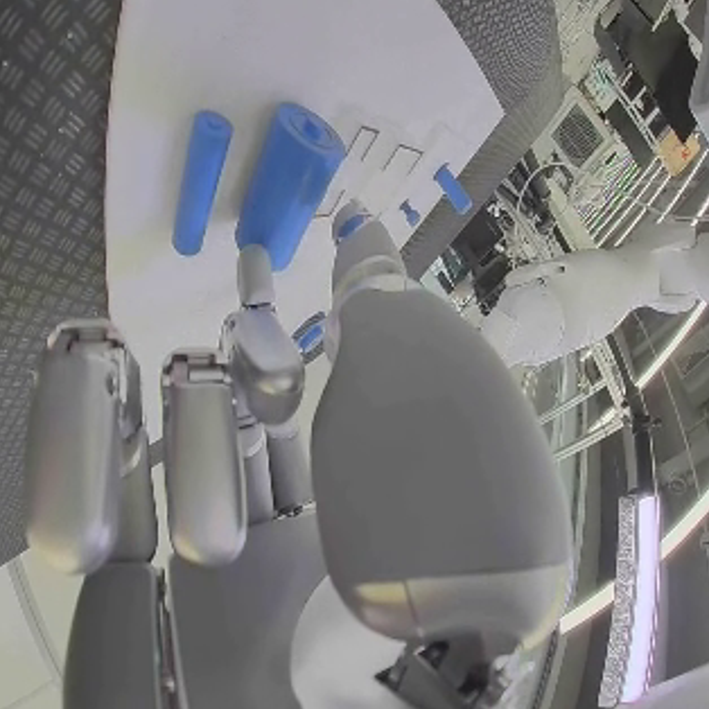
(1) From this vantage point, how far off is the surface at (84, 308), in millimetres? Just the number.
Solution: 119
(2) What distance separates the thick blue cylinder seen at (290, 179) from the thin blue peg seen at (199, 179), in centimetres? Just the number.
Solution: 3.7
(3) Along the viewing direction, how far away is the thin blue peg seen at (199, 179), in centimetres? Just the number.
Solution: 10.3
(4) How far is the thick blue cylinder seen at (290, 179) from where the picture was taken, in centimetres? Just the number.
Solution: 11.6
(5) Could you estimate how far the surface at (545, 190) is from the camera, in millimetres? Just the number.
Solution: 702
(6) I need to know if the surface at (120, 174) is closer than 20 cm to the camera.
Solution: Yep
